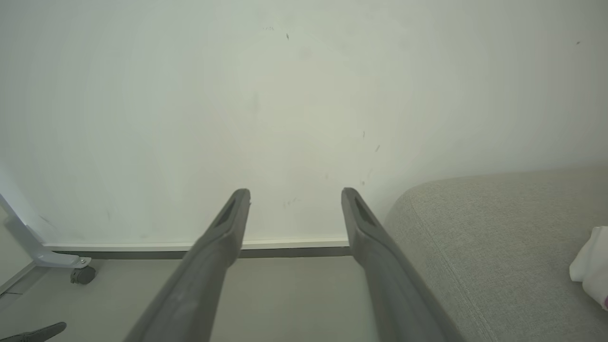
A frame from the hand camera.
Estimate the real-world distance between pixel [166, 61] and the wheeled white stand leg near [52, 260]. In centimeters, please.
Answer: 76.4
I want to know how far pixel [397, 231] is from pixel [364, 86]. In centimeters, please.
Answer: 29.1
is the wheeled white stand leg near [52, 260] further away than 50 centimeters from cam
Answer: Yes
